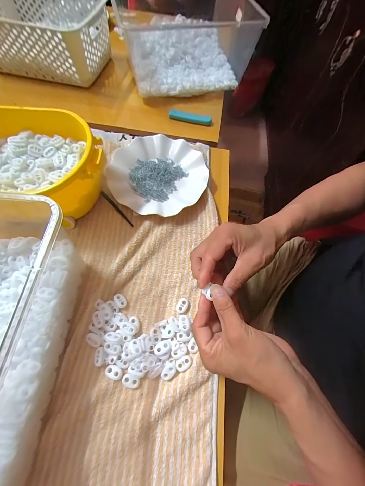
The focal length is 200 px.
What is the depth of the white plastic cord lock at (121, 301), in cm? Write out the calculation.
Edges: (115, 294), (124, 307)
True size ~ 2.3 cm
Size in the image = sqrt((124 - 115)**2 + (307 - 294)**2) = 16 px
Depth = focal length * true size / size in the image = 200 * 2.3 / 16 = 28.7 cm
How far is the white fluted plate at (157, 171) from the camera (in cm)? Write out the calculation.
Edges: (105, 176), (209, 176)
True size ~ 19.7 cm
Size in the image = 209 - 105 = 104 px
Depth = focal length * true size / size in the image = 200 * 19.7 / 104 = 37.9 cm
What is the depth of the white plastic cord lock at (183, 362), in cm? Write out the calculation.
Edges: (184, 355), (184, 371)
True size ~ 2.2 cm
Size in the image = 371 - 355 = 16 px
Depth = focal length * true size / size in the image = 200 * 2.2 / 16 = 27.5 cm
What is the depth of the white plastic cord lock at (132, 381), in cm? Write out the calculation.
Edges: (122, 377), (138, 385)
True size ~ 2.3 cm
Size in the image = sqrt((138 - 122)**2 + (385 - 377)**2) = 18 px
Depth = focal length * true size / size in the image = 200 * 2.3 / 18 = 25.6 cm
